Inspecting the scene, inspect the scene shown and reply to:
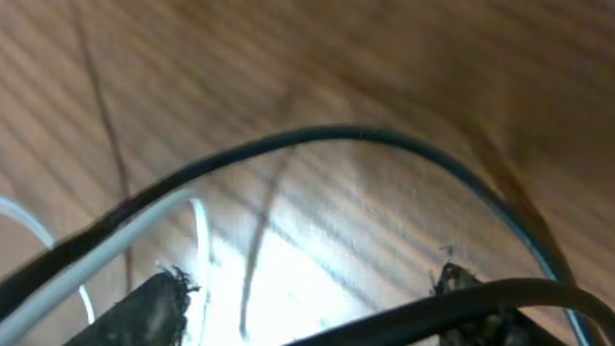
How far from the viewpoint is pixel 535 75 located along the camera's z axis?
0.129 meters

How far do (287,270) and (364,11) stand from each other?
93 mm

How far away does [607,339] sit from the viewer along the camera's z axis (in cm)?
13.2

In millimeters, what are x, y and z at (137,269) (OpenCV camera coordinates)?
(-69, 39, 179)

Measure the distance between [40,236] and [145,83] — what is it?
8.8 cm

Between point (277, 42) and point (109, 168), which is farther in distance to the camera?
point (109, 168)

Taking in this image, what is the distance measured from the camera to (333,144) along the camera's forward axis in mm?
149

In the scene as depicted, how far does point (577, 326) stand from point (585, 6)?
0.093 metres

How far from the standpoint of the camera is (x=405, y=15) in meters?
0.137

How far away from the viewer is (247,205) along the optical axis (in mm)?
161

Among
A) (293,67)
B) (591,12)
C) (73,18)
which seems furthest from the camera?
(73,18)

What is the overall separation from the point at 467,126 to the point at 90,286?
164mm

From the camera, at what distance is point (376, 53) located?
0.462 feet

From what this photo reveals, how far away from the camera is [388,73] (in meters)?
0.141

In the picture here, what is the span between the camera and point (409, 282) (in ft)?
0.483

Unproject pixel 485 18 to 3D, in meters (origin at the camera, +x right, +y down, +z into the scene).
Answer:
(0.053, -0.046, 0.131)

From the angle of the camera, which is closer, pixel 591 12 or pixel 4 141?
pixel 591 12

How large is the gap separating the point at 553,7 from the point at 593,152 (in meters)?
0.043

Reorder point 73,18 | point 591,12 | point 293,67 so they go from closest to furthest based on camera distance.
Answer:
point 591,12, point 293,67, point 73,18

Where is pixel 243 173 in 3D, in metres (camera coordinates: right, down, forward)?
(-0.023, 0.000, 0.160)

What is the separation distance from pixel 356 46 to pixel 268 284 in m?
0.089

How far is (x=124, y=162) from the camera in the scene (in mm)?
175

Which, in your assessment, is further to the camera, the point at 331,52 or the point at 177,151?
the point at 177,151
